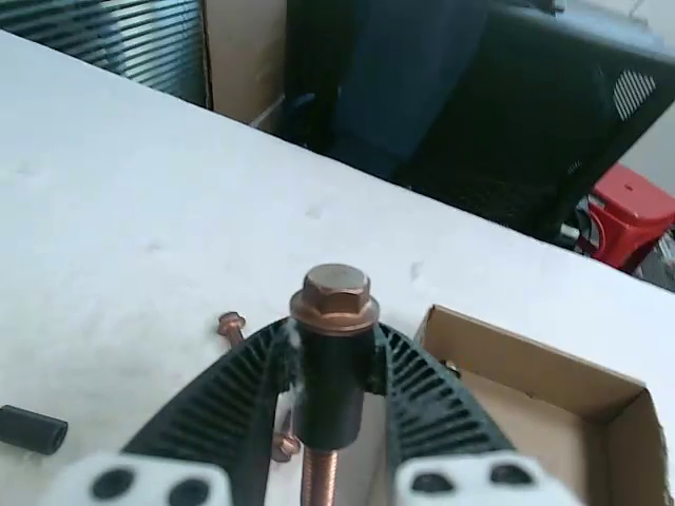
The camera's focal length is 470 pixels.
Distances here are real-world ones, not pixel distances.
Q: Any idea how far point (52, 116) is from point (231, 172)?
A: 0.193 meters
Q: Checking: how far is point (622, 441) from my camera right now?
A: 0.321 meters
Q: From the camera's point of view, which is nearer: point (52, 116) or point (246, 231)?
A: Point (246, 231)
